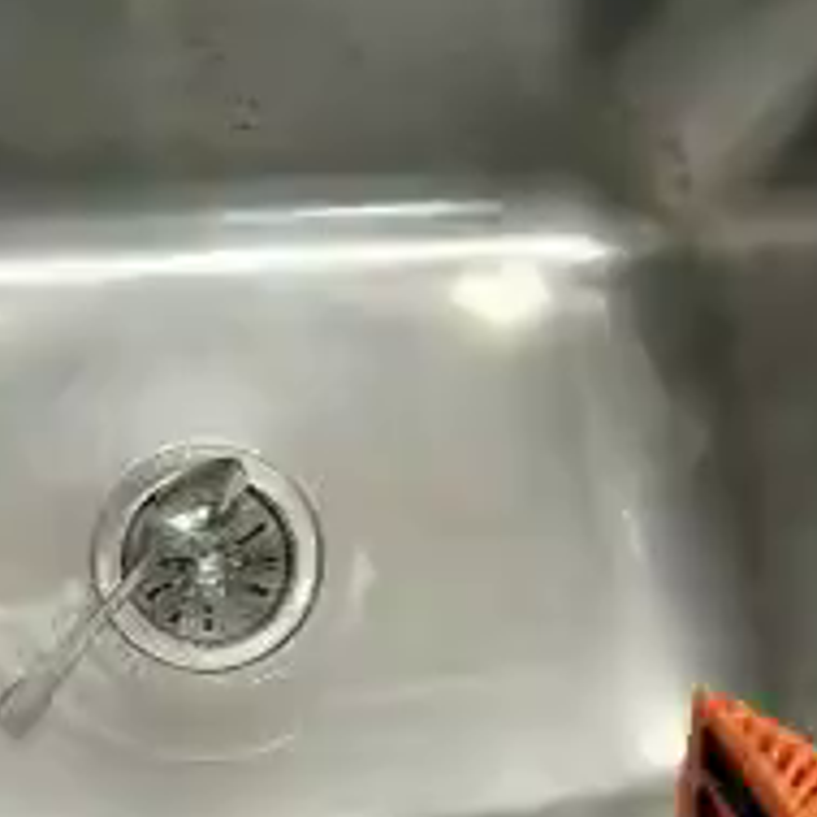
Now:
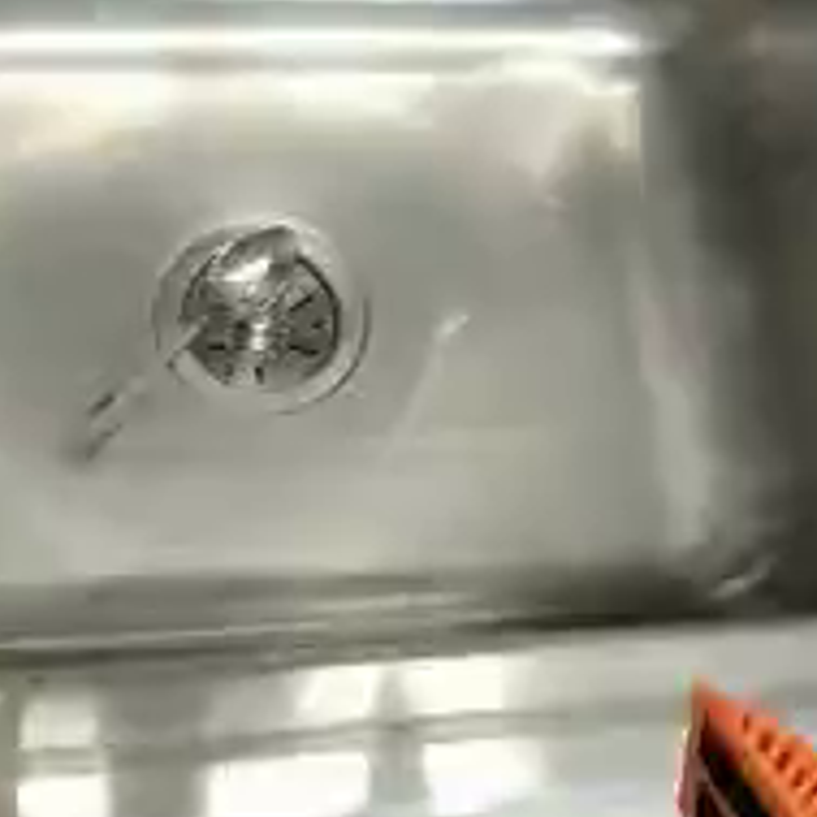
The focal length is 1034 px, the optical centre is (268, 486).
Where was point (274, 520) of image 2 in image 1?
[225, 793]
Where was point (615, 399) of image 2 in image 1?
[588, 641]
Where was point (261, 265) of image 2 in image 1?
[207, 500]
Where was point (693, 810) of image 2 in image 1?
on the gripper
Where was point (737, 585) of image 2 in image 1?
out of view
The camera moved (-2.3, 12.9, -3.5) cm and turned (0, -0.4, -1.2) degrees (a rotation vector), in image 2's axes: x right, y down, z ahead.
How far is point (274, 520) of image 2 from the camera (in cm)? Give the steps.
In image 1: (225, 793)
Lens distortion: small
Without the rotation = (225, 793) rotated by (0, 0.4, 1.2) degrees = (226, 792)
Shift in y = 792 - 520 = 272 px
Pixels from centre = 792 - 486 = 306 px
Depth = (focal length * move down - pixels from centre * move ahead) / shift = (1034 * 12.9 - 306 * (-3.5)) / 272 = (13338.6 - (-1071)) / 272 = 14409.6 / 272 = 53.0 cm
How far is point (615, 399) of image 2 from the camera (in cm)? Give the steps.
In image 1: (588, 641)
Lens distortion: small
Without the rotation = (588, 641) rotated by (0, 0.4, 1.2) degrees = (593, 648)
Shift in y = 648 - 399 = 249 px
Pixels from centre = 648 - 486 = 162 px
Depth = (focal length * move down - pixels from centre * move ahead) / shift = (1034 * 12.9 - 162 * (-3.5)) / 249 = (13338.6 - (-567)) / 249 = 13905.6 / 249 = 55.8 cm
